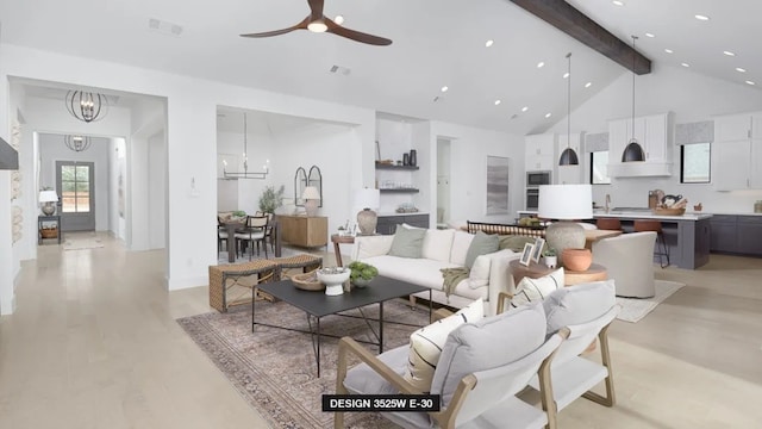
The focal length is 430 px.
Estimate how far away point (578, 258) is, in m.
3.48
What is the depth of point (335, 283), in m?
3.41
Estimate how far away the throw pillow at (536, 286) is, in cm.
259.8
